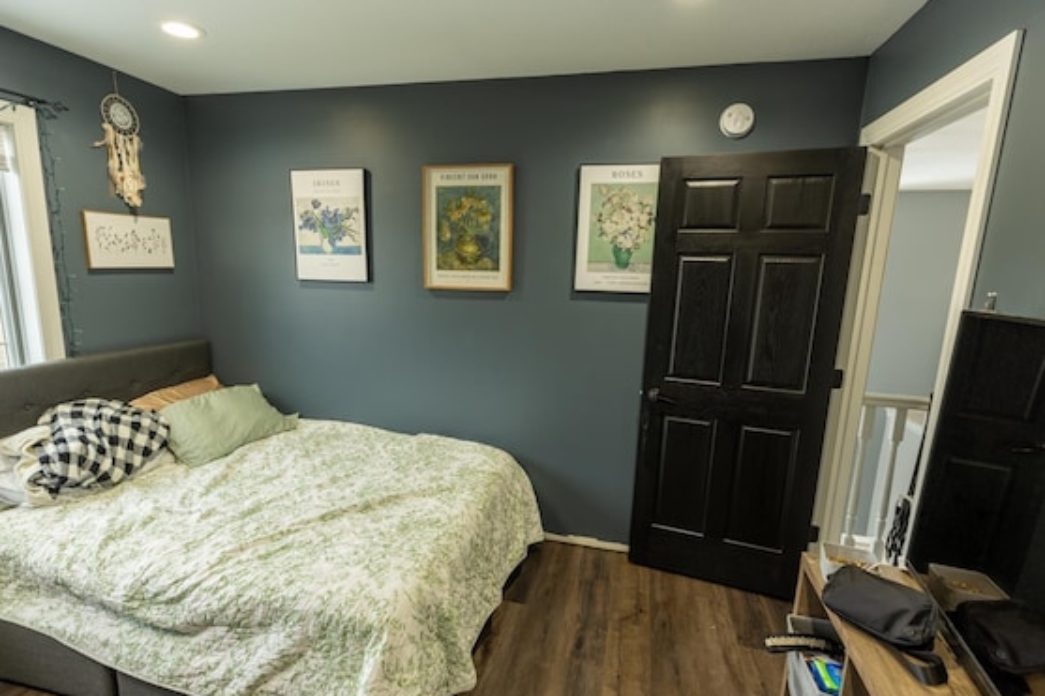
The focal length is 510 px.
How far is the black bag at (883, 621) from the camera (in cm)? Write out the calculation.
Opposite edges: (825, 581), (948, 678)
Actual size ≈ 32.5 cm
Size in pixels = sqrt((948 - 825)^2 + (678 - 581)^2) = 157 px
Distance from the camera = focal length * actual size / size in pixels = 510 * 32.5 / 157 = 105.6 cm
